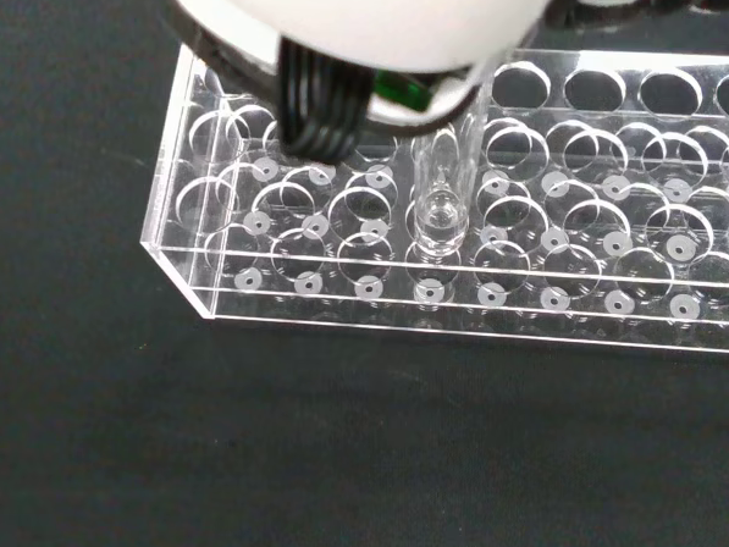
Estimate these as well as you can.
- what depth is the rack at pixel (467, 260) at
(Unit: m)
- 0.288m
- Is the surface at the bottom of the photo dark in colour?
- Yes, it is dark.
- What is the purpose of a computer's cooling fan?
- It moves air through the computer to carry heat away from its components.
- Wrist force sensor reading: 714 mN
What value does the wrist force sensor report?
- 714 mN.
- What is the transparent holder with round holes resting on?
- A dark, flat surface.
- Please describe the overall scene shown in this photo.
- A transparent rack with rows of round holes rests on a dark surface, and a clear tube stands in one of its holes. Part of a white and black device, with a bundle of black cables, extends into view from the top. The lower part of the photo shows only the bare dark surface.
